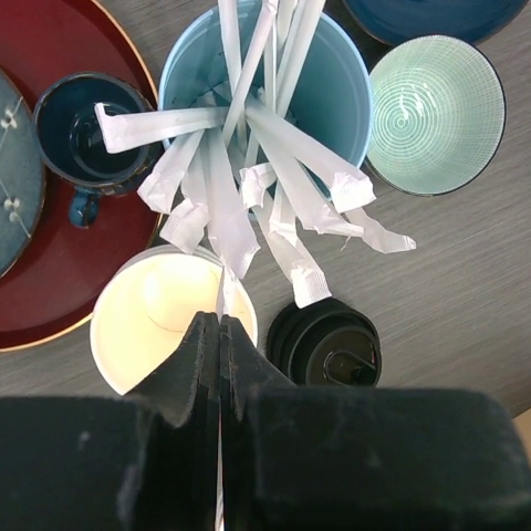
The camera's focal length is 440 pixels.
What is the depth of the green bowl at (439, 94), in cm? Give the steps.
Physical span ≈ 11.0 cm
Edge pixels: (434, 194), (440, 36)
Apparent span = sqrt((440 - 434)^2 + (194 - 36)^2) = 158 px
Distance from the camera = focal length * physical span / apparent span = 440 * 11.0 / 158 = 30.6 cm
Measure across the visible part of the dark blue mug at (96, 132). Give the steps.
Physical span ≈ 8.3 cm
Edge pixels: (72, 75), (123, 193)
Apparent span = sqrt((123 - 72)^2 + (193 - 75)^2) = 129 px
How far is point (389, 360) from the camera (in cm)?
39.4
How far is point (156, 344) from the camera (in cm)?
23.2
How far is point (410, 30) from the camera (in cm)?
33.3
